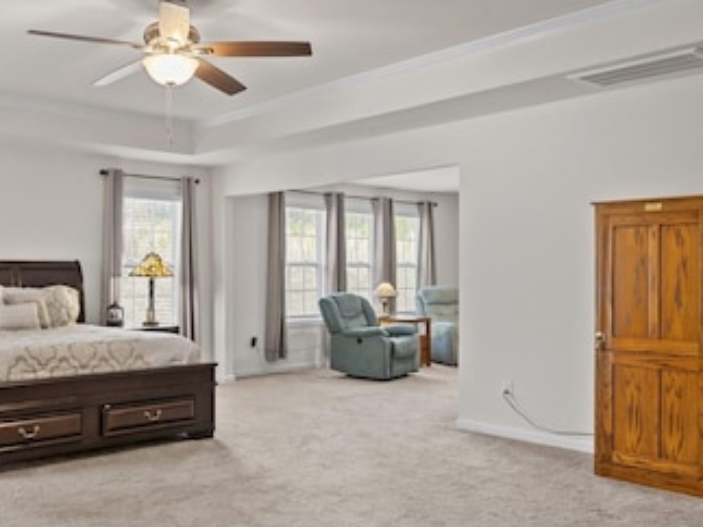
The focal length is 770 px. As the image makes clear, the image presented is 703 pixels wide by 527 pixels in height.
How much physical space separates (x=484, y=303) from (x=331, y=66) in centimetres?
212

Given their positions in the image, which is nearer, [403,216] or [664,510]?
[664,510]

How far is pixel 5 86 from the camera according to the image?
5733 mm

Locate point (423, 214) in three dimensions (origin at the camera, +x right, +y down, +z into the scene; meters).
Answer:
(0.97, -0.69, 11.42)

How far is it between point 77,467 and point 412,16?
3.37m

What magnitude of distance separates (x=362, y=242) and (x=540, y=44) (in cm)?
590

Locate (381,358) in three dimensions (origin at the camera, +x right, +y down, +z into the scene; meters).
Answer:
(0.31, 1.06, 8.81)

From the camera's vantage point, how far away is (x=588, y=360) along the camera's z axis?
5.56 metres

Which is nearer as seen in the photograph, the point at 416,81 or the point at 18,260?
the point at 416,81

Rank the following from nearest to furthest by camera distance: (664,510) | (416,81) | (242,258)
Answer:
(664,510) < (416,81) < (242,258)

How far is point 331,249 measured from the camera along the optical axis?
10.0m

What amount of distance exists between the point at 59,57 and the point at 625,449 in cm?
435

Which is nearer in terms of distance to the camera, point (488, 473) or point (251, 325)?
point (488, 473)

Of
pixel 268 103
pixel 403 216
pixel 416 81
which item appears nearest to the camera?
pixel 416 81

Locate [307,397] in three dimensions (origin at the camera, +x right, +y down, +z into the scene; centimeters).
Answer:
(-45, 132, 764)

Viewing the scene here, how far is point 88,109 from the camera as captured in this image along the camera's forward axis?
21.6ft

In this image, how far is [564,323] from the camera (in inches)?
224

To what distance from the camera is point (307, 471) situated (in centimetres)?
480

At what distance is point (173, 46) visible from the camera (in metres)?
3.86

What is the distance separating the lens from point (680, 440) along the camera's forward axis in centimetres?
468

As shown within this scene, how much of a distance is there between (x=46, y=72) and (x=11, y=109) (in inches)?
36.3

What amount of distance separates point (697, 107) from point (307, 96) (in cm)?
272

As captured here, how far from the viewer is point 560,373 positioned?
5.70m
